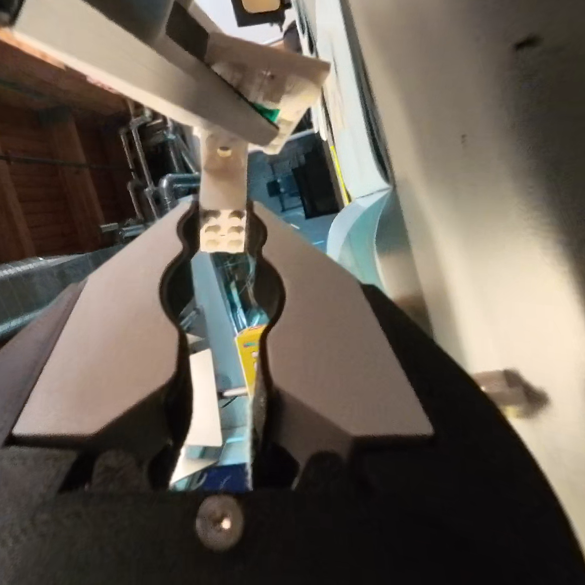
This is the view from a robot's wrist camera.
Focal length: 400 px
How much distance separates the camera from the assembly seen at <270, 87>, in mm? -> 108 mm
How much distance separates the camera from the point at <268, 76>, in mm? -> 107 mm
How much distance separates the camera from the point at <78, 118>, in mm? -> 4326 mm
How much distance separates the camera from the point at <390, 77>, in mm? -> 124 mm
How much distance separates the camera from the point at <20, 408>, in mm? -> 63 mm
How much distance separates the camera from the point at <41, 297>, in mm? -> 2632 mm
